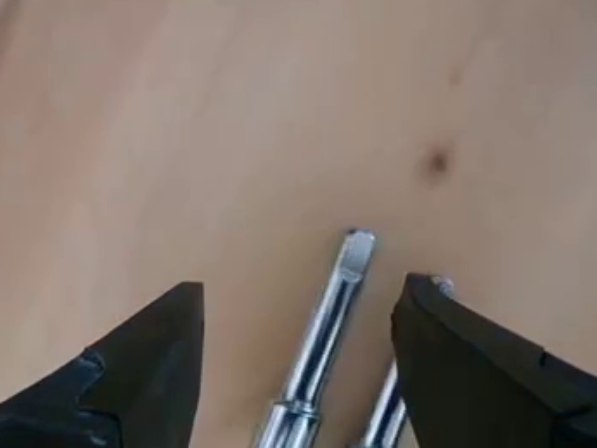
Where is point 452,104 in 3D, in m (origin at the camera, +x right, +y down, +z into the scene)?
(0.044, -0.034, 0.165)

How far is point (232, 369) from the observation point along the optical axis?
16.4cm

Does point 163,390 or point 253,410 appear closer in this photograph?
point 163,390

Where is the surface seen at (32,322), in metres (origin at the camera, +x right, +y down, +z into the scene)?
(-0.080, 0.030, 0.163)

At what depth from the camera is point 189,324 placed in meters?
0.087

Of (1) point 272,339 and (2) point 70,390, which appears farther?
(1) point 272,339

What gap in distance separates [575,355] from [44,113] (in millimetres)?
171

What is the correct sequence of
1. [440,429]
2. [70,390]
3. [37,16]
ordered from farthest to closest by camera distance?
[37,16]
[440,429]
[70,390]

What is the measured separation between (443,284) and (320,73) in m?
0.070

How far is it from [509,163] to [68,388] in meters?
0.139

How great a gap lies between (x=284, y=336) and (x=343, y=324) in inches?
0.69

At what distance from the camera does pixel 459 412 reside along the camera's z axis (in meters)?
0.083

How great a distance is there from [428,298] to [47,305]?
116mm

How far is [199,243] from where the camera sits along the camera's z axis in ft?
0.537

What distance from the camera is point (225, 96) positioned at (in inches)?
6.44

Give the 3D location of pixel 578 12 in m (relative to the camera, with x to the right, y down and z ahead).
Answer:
(0.080, -0.061, 0.166)

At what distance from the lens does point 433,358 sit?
9.0 cm

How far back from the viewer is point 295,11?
164 millimetres

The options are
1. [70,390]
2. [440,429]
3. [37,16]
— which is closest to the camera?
[70,390]

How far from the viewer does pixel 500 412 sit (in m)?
0.072

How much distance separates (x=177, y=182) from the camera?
0.536 ft

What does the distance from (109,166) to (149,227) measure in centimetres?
2.2

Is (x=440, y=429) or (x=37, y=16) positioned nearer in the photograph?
(x=440, y=429)
